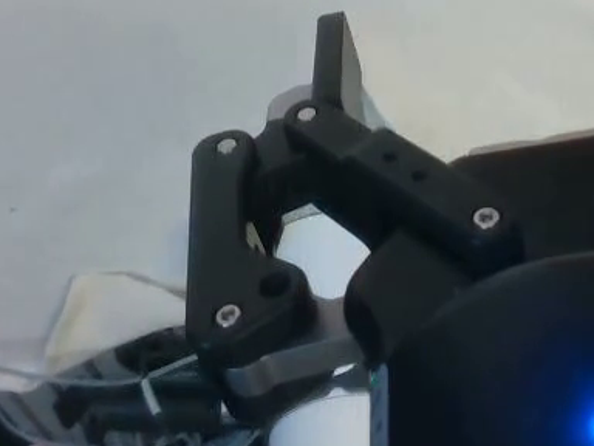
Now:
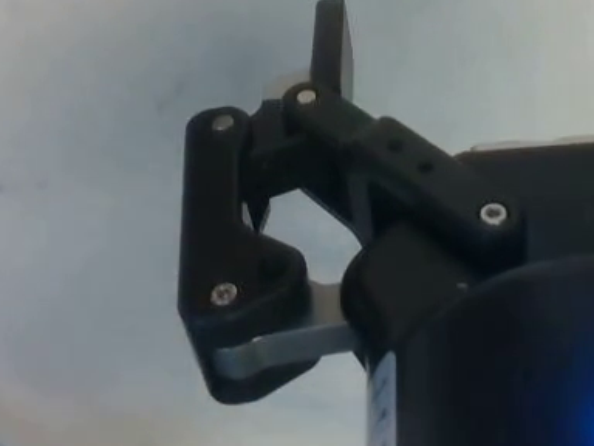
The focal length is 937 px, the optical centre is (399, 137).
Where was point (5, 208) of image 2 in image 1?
out of view
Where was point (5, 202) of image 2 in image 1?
out of view
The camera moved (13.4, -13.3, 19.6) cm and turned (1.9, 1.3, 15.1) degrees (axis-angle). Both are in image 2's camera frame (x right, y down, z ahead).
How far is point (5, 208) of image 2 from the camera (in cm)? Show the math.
Match in image 1: out of view, so can't triangulate
Estimated depth ≈ 35.9 cm
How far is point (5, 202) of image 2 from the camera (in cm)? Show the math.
Match in image 1: out of view, so can't triangulate
Estimated depth ≈ 35.7 cm
